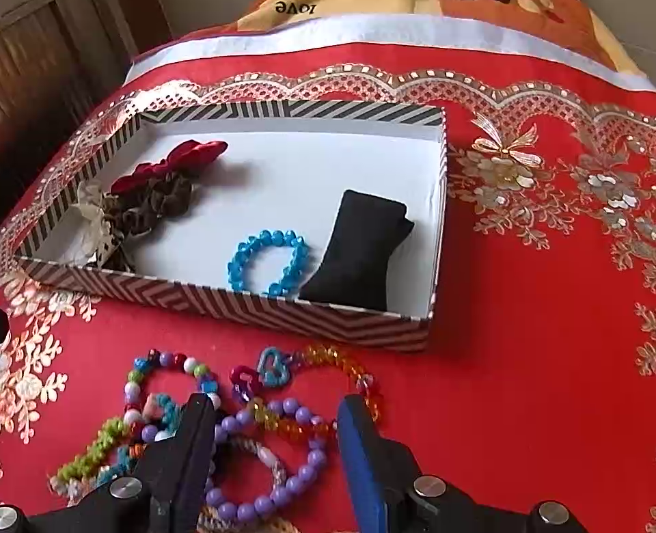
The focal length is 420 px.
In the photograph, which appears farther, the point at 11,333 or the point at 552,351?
the point at 11,333

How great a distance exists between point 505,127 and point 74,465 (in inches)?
17.70

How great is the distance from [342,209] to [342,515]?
18.9 centimetres

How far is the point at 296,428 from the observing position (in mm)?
202

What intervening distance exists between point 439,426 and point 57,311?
29.1 cm

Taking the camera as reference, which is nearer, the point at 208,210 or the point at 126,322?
the point at 126,322

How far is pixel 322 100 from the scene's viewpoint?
1.224ft

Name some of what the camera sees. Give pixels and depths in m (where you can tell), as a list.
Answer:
- brown scrunchie (149, 206): 0.327 m
- blue bead bracelet (269, 260)
- striped tray (238, 305): 0.238 m
- red bow (173, 165): 0.348 m
- purple bead bracelet (266, 472)
- black cushion (358, 253): 0.249 m

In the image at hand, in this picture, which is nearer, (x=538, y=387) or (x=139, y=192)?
(x=538, y=387)

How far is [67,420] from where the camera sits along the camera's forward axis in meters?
0.221

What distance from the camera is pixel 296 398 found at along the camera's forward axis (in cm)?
22.4

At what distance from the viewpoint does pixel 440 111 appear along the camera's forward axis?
0.349 m

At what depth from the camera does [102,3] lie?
0.612 meters

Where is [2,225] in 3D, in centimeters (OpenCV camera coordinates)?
(-38.2, -5.8, 39.1)

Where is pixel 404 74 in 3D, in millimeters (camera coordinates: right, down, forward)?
(84, -199, 403)

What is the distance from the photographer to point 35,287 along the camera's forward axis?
308 millimetres

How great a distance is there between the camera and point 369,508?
7.6cm

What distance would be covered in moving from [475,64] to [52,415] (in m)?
0.500
